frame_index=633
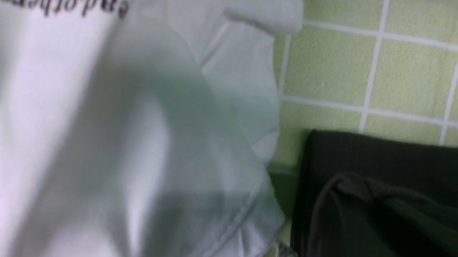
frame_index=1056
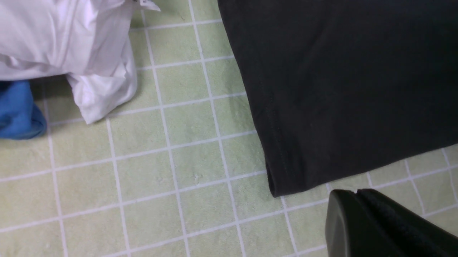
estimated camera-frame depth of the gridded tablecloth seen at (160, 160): 0.290 m
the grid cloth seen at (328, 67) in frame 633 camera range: 0.167 m
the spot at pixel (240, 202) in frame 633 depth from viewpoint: 0.107 m
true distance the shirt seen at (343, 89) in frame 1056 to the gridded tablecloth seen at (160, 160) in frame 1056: 0.192 m
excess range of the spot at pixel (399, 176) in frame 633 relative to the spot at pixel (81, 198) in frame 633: 0.100 m
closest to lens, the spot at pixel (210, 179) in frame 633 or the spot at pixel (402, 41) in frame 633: the spot at pixel (210, 179) in frame 633
